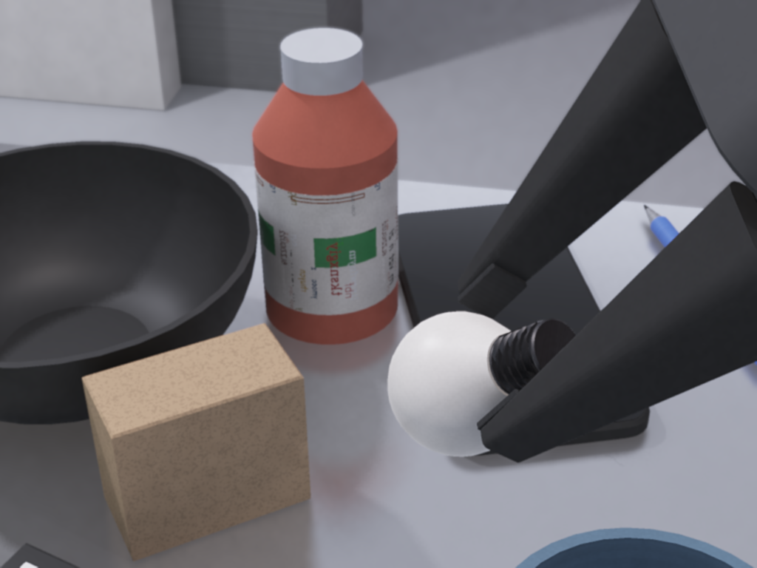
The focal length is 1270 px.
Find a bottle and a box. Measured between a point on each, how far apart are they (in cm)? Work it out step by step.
Bottle: at (327, 194), depth: about 47.3 cm
Box: at (199, 438), depth: about 40.4 cm
Difference across the image: about 9.0 cm
Depth difference = 47.3 - 40.4 = 6.9 cm
Total distance = sqrt(difference across the image^2 + depth difference^2) = sqrt(9.0^2 + 6.9^2) = 11.3 cm
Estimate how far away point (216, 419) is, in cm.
40.3
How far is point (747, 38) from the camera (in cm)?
25.3
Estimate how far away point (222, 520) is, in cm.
42.7
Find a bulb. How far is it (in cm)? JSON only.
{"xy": [464, 375], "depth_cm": 31.9}
